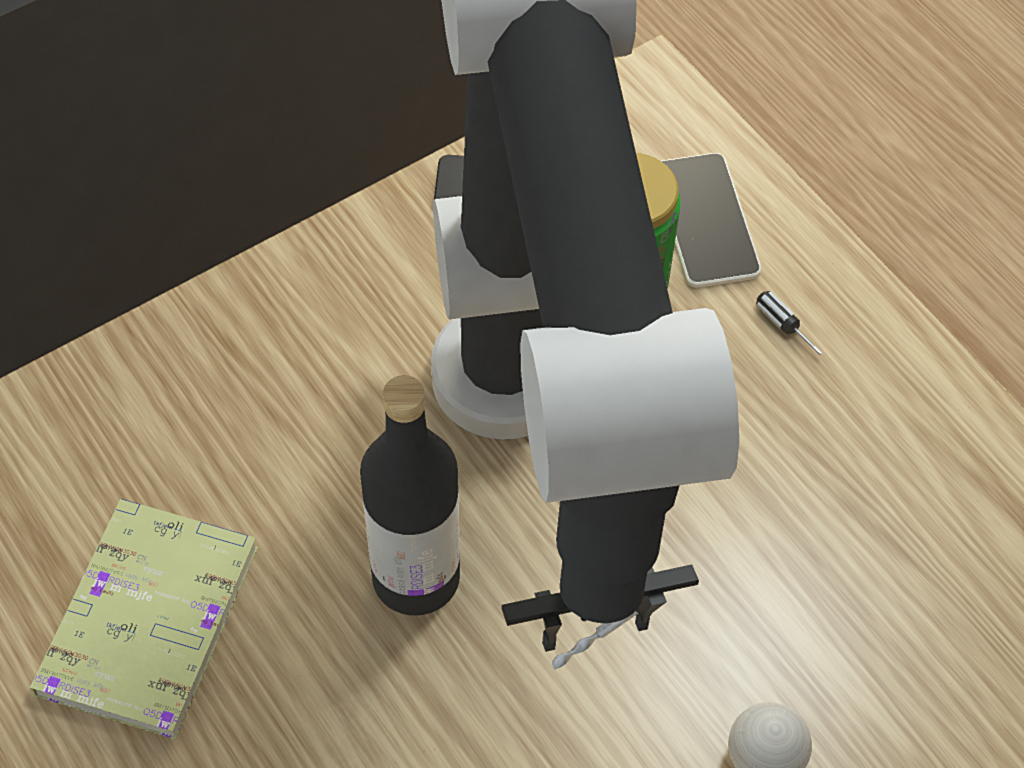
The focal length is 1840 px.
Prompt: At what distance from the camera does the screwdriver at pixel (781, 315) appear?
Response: 5.6 ft or so.

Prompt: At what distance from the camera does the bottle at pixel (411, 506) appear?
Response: 4.6 ft or so.

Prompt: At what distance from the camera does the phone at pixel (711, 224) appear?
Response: 5.8 ft or so.

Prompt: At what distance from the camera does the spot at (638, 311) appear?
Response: 3.4 ft or so.

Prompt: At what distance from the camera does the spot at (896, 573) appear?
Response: 5.2 ft or so.

